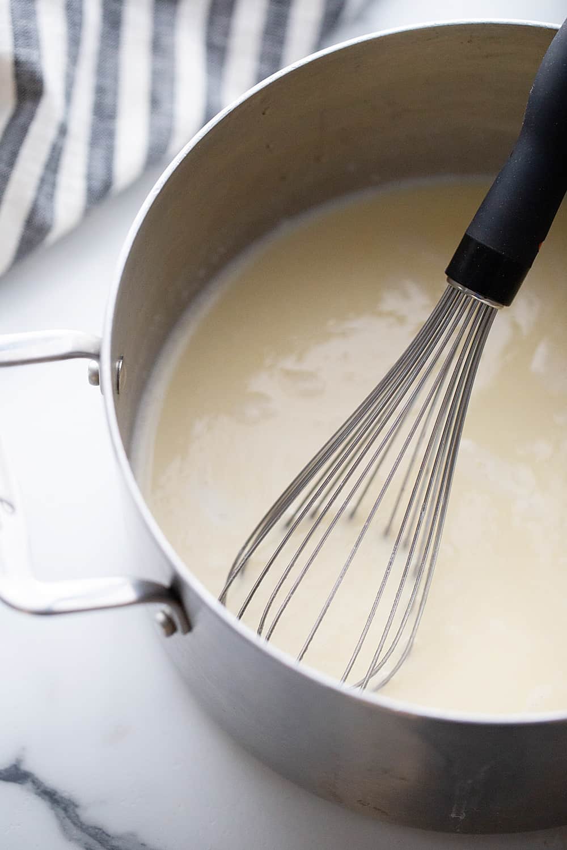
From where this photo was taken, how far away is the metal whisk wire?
20.1 in
